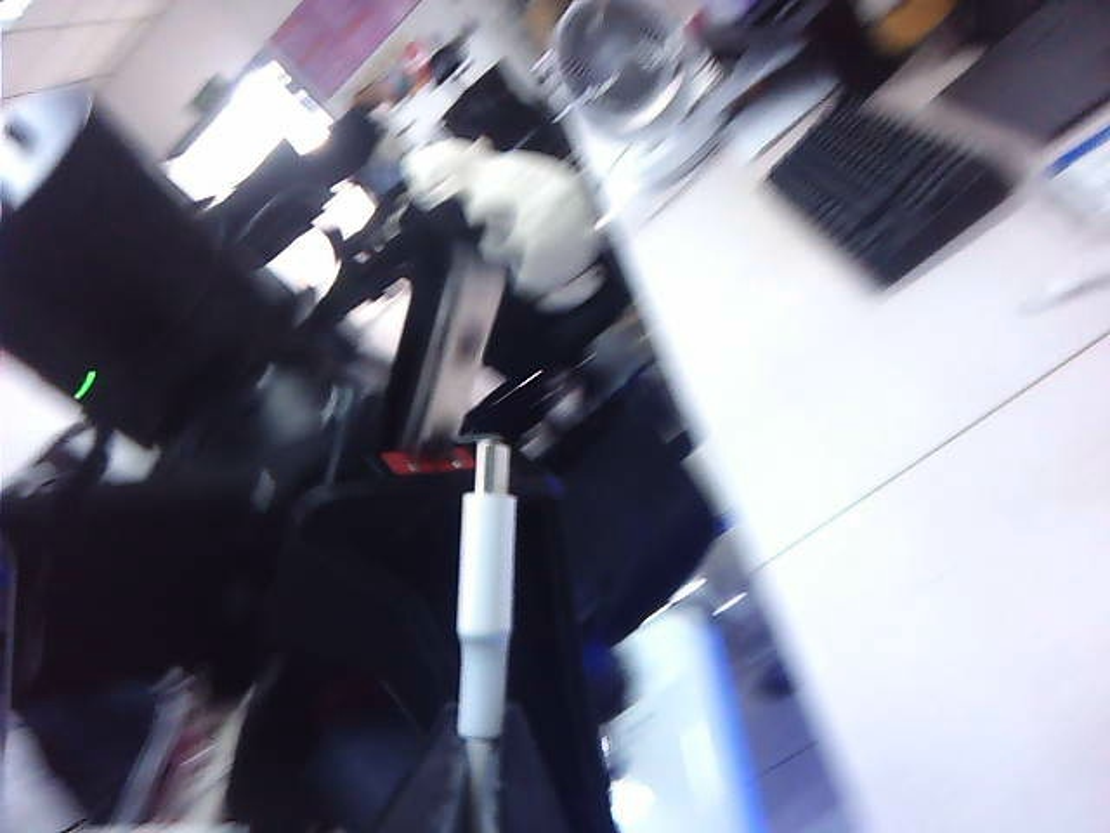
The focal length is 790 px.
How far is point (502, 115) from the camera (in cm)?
445.1
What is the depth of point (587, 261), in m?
2.29
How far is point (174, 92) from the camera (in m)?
6.14
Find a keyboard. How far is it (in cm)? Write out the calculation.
Pixel: (892, 191)
Opposite edges: (835, 240), (931, 137)
Size in pixels = sqrt((931 - 835)^2 + (240 - 137)^2) = 141 px
Actual size: about 12.6 cm
Distance from the camera = focal length * actual size / size in pixels = 790 * 12.6 / 141 = 70.6 cm
